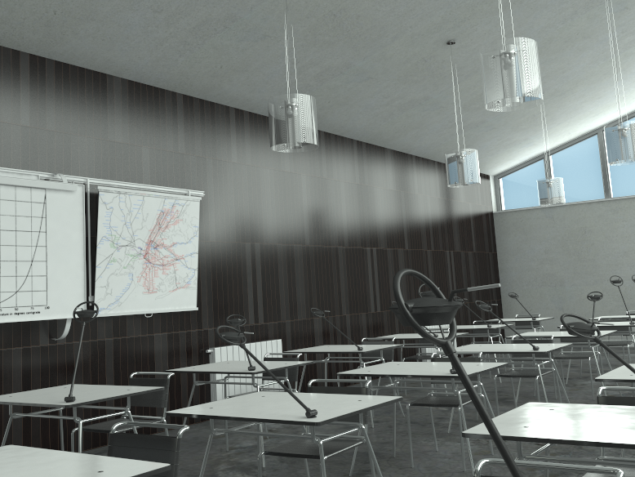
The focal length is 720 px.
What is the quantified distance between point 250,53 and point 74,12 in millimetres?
1812

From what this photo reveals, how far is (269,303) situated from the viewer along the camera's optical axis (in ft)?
26.5

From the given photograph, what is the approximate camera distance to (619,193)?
12511 millimetres

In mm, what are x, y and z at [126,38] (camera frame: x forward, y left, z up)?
(6184, 1625, 1704)

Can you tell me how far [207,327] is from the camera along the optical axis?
7293 mm

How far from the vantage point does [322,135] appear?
9.30 m

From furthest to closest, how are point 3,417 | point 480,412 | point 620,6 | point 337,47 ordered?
point 620,6 > point 337,47 > point 3,417 > point 480,412

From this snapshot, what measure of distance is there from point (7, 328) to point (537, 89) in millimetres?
4201

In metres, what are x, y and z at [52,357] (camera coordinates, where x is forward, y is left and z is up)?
(5.89, 2.11, -0.94)

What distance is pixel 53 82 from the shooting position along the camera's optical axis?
6150mm

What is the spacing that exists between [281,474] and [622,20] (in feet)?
22.7

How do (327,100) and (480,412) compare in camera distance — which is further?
(327,100)

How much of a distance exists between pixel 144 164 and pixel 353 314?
373 centimetres

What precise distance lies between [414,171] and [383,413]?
5.11 meters

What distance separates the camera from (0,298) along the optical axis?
5335mm

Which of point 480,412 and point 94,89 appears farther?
point 94,89

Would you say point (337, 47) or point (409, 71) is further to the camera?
point (409, 71)

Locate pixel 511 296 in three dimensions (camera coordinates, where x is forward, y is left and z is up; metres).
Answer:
(10.30, -2.78, -0.82)

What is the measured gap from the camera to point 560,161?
13.2m

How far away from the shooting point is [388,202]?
10467mm

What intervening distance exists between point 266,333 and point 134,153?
8.17 feet

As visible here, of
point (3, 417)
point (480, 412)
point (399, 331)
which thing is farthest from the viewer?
point (399, 331)

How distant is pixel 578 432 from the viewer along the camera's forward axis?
2452 millimetres
